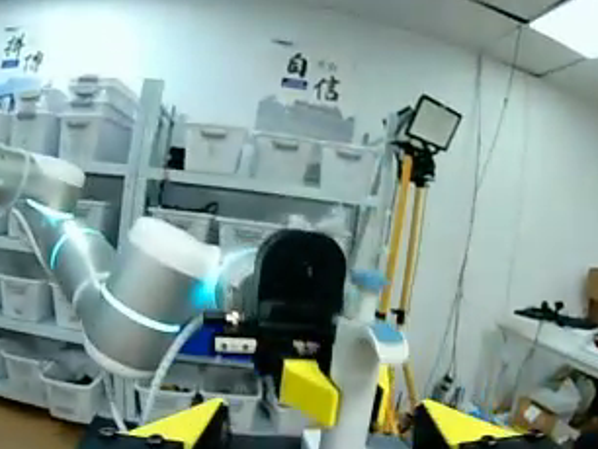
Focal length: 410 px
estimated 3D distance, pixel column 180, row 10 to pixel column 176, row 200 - 1.26 m
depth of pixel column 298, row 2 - 2.44 m
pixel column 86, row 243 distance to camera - 0.53 m
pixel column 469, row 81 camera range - 2.63 m
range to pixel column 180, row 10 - 2.35 m
